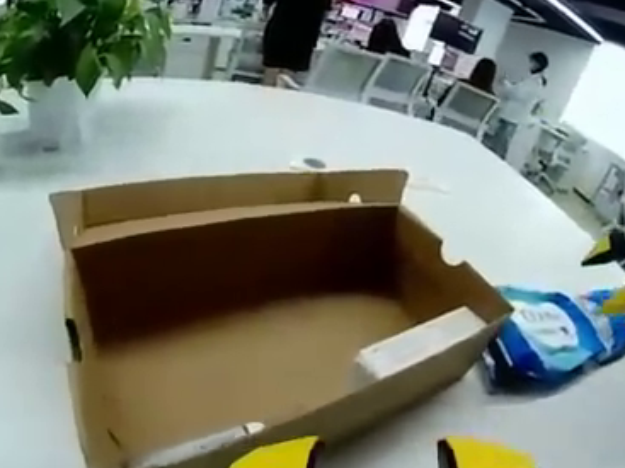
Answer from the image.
Could you estimate how far the open brown cardboard shoe box at (x=252, y=329) is from the camera, in millimetres? Answer: About 288 millimeters
From this vantage point, how far off is the point at (x=118, y=281), in millimetres? Answer: About 232 millimeters
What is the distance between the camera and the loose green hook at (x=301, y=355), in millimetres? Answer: No loose green hook in this image
